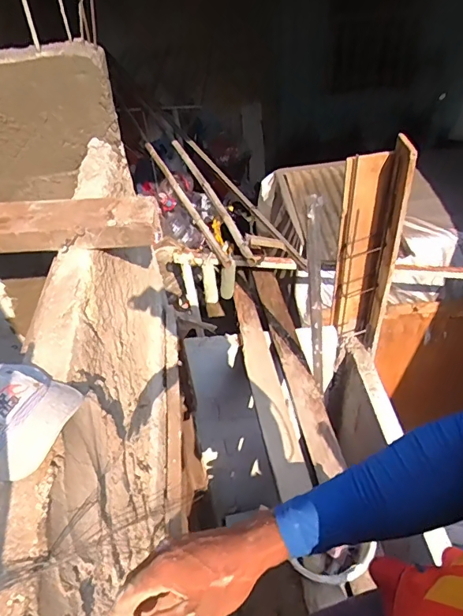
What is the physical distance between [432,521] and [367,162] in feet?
4.638

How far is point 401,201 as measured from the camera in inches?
65.24

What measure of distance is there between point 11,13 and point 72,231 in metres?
0.892

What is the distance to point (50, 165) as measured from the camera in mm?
1447

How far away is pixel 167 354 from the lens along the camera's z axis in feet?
5.291

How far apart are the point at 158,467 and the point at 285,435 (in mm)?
550

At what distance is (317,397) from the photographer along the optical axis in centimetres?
176.8

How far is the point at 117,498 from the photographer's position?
845 millimetres

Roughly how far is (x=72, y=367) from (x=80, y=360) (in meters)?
0.055

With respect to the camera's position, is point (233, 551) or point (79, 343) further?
point (79, 343)

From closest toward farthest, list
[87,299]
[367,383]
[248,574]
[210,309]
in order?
[248,574]
[87,299]
[367,383]
[210,309]

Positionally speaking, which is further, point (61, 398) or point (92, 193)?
point (92, 193)

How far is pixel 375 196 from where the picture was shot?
5.347 ft

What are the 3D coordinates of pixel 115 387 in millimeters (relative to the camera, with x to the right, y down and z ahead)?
(-254, 176, 978)

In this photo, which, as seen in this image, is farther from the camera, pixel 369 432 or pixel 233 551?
pixel 369 432

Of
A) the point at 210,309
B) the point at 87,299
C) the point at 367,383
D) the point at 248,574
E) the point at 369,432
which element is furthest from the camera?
the point at 210,309

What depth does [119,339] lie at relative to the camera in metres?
1.081

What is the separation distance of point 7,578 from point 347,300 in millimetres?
1716

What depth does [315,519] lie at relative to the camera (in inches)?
15.93

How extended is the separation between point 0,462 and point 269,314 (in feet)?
5.438

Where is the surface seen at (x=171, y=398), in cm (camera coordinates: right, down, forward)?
(-19.8, 30.1, 147.5)

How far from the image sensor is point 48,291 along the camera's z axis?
0.907m

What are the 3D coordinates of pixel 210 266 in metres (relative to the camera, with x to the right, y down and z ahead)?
(-0.105, -0.203, 2.223)
